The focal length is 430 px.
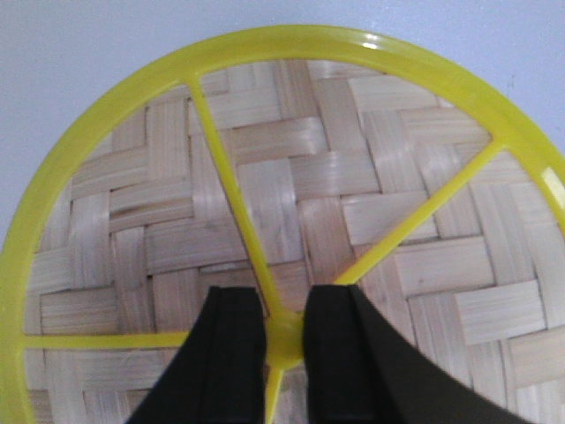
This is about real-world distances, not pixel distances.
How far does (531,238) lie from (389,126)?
0.189 ft

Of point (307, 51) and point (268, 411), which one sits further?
point (307, 51)

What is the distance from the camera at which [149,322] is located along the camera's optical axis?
13.6cm

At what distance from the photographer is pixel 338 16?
306 millimetres

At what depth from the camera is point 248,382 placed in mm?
83

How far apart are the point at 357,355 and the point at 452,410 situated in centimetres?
2.6

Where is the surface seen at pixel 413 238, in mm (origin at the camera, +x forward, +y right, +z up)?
(137, 42, -11)

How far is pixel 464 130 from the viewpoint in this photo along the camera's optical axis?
5.87 inches

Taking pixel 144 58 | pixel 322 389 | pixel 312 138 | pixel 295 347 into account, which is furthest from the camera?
pixel 144 58

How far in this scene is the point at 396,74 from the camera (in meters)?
0.152

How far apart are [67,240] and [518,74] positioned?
29.1 centimetres

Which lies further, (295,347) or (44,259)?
(44,259)

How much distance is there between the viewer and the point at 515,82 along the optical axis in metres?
0.293

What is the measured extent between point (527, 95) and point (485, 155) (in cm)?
18.2

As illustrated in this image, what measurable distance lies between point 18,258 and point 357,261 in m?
0.115

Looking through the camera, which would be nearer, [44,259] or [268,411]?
[268,411]

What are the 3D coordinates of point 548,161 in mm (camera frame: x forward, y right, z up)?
(149, 91, 14)

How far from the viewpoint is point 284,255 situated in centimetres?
13.5

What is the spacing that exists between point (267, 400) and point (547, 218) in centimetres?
10.6

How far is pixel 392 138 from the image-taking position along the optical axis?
145 millimetres

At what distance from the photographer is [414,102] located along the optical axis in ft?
0.493

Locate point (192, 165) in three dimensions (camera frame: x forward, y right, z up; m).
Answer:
(0.144, -0.029, 0.012)

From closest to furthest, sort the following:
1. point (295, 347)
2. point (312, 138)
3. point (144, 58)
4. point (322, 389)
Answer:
1. point (322, 389)
2. point (295, 347)
3. point (312, 138)
4. point (144, 58)
